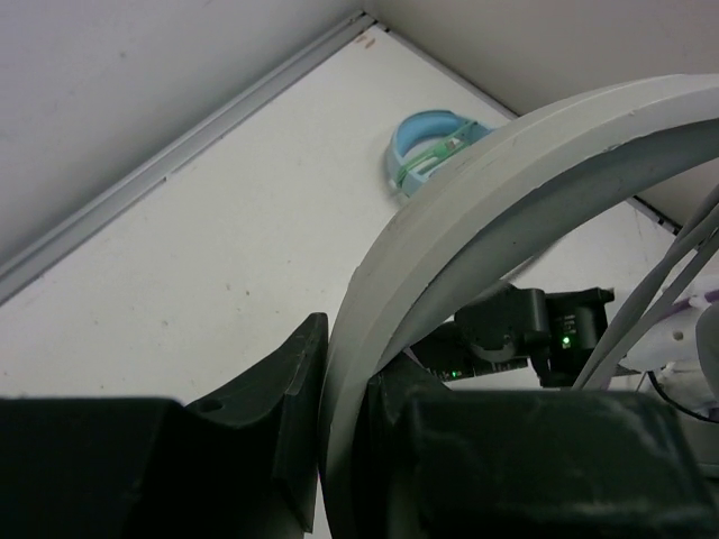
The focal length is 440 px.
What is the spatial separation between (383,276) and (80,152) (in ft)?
2.068

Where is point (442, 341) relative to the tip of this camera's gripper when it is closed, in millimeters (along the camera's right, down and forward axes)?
(78, 44, 248)

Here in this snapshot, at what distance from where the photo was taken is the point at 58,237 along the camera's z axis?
0.585m

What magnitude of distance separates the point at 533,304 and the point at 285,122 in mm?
519

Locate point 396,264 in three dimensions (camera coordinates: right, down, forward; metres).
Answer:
(0.007, -0.002, 0.091)

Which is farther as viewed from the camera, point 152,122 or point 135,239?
point 152,122

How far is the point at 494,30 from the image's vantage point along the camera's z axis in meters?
0.735

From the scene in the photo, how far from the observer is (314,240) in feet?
2.046

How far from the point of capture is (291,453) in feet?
0.241

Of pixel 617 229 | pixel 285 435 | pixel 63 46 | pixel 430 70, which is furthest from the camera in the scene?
pixel 430 70

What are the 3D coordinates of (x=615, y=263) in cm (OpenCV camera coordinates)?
(39.8, -1.9, 68.6)

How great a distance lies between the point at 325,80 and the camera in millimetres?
747

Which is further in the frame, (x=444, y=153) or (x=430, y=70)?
(x=430, y=70)

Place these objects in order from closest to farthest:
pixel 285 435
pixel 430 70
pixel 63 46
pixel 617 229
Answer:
pixel 285 435
pixel 63 46
pixel 617 229
pixel 430 70

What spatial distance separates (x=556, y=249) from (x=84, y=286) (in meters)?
0.670

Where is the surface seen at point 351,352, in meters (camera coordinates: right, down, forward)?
(-0.002, 0.016, 0.093)

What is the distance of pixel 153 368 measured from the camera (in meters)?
0.526

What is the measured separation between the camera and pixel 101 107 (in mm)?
556

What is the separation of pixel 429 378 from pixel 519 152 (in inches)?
1.89

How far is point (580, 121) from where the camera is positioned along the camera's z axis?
0.082m

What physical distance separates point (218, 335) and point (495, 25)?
66.3 centimetres

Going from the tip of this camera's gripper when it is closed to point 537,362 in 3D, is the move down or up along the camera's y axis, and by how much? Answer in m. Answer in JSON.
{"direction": "down", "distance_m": 0.057}

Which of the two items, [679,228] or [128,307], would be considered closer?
[128,307]

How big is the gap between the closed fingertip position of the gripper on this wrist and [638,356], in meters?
0.291

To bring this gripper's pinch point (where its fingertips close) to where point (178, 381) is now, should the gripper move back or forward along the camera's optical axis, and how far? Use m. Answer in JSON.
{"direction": "forward", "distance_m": 0.375}

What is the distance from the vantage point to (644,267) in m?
0.690

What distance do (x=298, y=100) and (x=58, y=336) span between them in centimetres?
48.8
